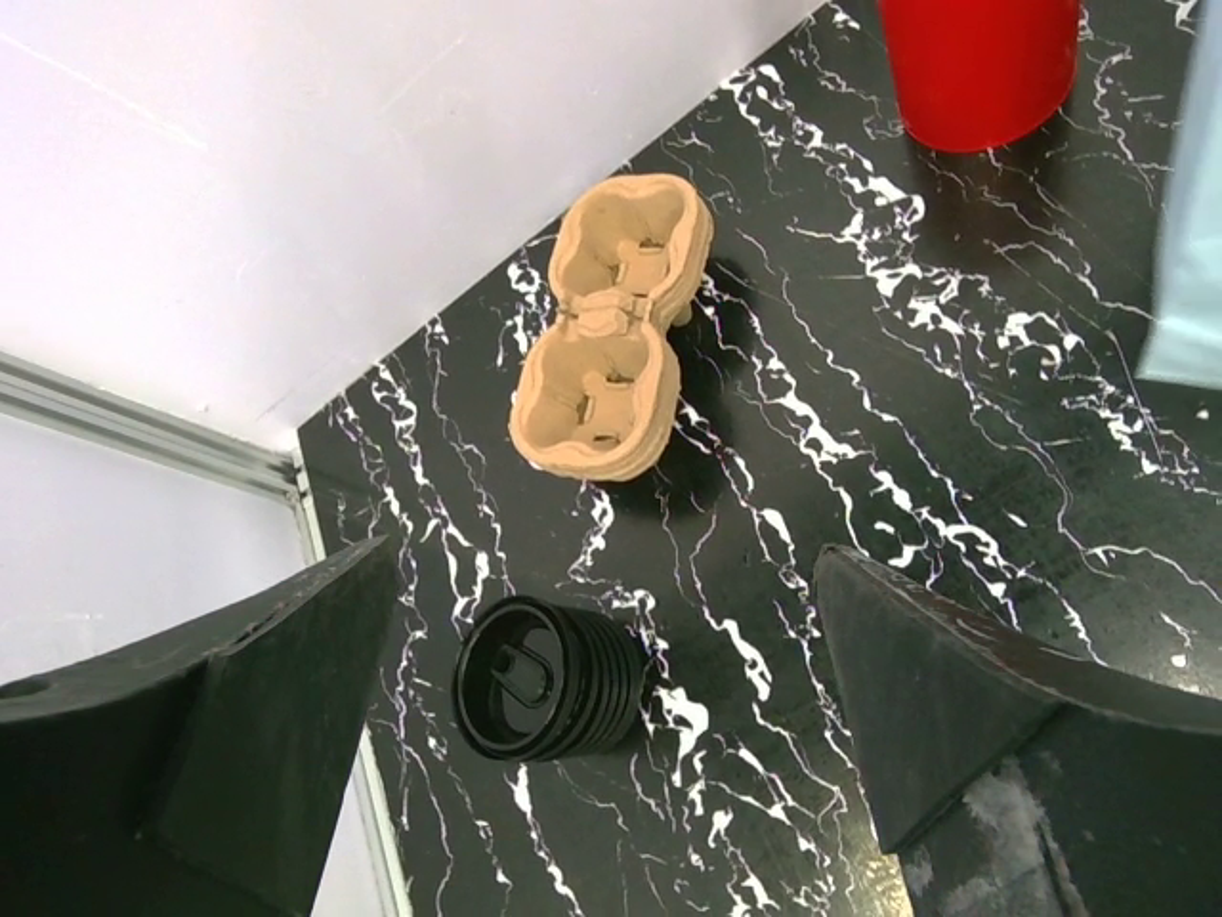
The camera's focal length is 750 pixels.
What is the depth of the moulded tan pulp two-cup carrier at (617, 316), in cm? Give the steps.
Real span ≈ 21.5 cm
Endpoints: (577, 477), (652, 177)
Apparent span = sqrt((652 - 577)^2 + (477 - 177)^2) = 309 px
Depth = focal length * real span / apparent span = 750 * 21.5 / 309 = 52.2 cm
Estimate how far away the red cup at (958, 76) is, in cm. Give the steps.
Real span ≈ 10.6 cm
Endpoints: (894, 76), (1074, 76)
Apparent span = 1074 - 894 = 180 px
Depth = focal length * real span / apparent span = 750 * 10.6 / 180 = 44.2 cm
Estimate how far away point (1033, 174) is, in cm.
45.7
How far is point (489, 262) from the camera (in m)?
0.650
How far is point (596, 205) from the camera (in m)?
0.532
